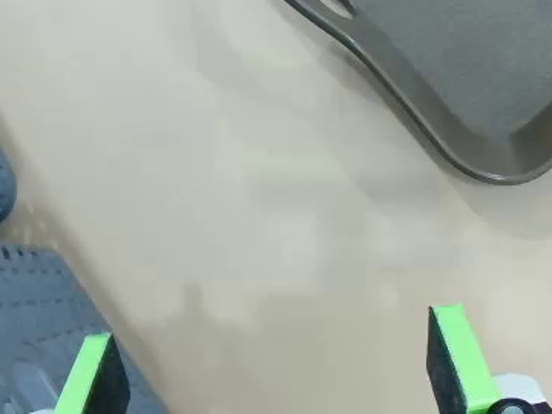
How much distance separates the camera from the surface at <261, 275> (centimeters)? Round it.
25 cm.
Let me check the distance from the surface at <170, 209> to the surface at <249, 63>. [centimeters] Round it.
8 cm.
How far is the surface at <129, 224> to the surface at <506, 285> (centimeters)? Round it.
18 cm.
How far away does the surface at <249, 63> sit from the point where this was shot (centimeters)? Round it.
25 cm.
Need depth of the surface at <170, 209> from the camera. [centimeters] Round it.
26 cm.
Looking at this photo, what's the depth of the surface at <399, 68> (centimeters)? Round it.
23 cm.
